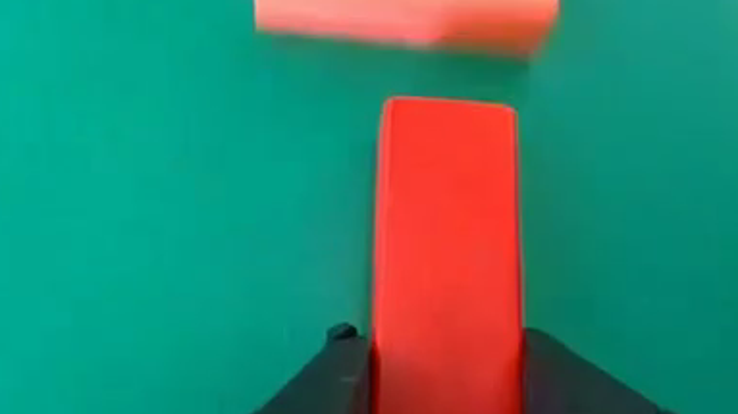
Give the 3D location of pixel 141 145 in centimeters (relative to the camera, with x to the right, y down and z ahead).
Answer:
(-4.2, -1.1, 11.8)

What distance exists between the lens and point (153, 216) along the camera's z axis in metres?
0.113

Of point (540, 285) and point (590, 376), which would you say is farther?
point (540, 285)

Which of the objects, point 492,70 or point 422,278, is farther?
point 492,70

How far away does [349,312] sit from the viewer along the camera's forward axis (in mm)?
111

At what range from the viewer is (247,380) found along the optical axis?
105mm

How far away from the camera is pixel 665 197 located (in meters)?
0.125

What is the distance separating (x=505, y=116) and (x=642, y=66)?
48 millimetres

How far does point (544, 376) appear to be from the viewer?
86 mm

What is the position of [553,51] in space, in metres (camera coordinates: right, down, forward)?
(0.040, -0.033, 0.135)

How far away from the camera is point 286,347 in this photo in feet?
0.352

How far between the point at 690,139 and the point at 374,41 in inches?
2.71

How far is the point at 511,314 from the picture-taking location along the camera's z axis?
0.093m

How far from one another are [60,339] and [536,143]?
9.5 centimetres

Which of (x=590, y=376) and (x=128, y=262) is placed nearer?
(x=590, y=376)

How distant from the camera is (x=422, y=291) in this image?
9.5 centimetres

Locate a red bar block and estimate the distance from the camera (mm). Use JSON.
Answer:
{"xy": [442, 262], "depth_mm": 97}
